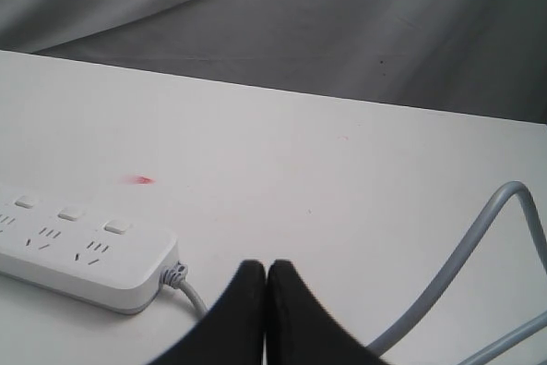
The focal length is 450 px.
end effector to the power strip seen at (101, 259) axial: 0.192 m
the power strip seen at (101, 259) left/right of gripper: left
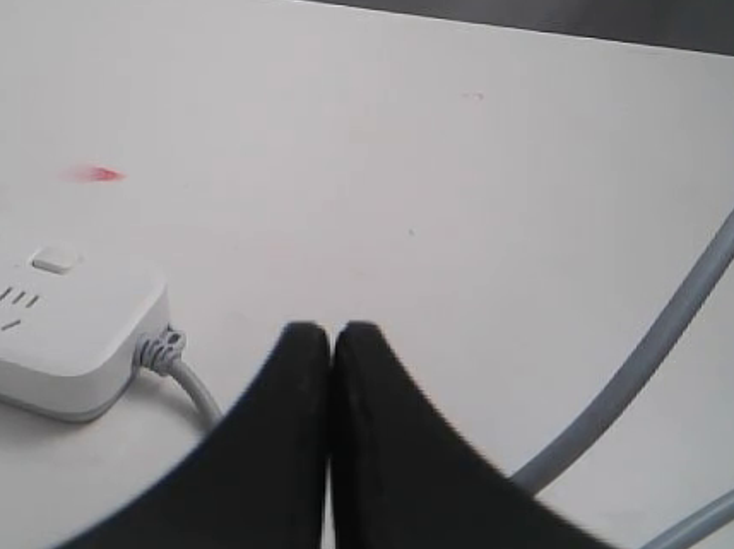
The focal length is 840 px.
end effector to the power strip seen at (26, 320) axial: 0.192 m
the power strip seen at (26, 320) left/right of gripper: left
